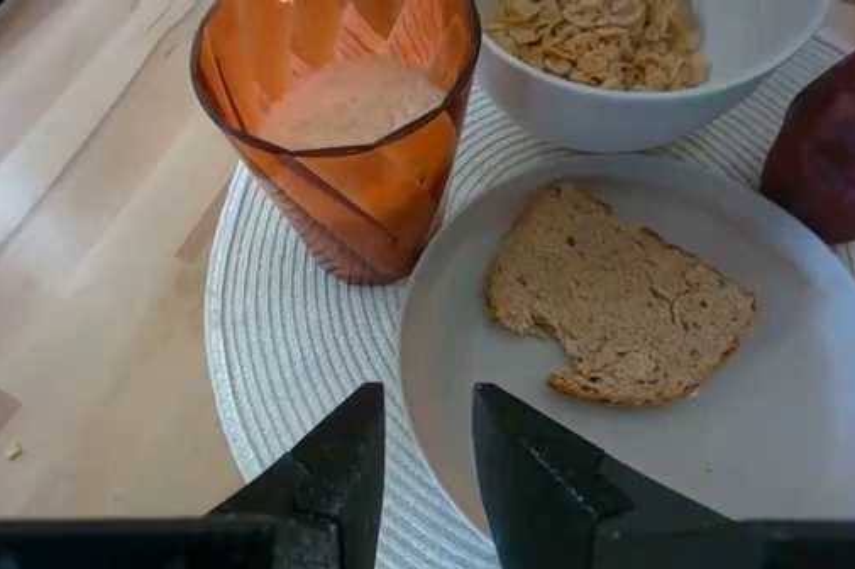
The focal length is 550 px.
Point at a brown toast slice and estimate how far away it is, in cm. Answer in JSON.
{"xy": [601, 288], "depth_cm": 22.9}
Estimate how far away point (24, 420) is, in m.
0.25
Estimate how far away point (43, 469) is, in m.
0.24
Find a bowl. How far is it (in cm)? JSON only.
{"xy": [590, 119], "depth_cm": 20.0}
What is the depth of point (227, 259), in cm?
27.0
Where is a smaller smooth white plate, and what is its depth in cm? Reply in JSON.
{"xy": [774, 447], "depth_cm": 20.6}
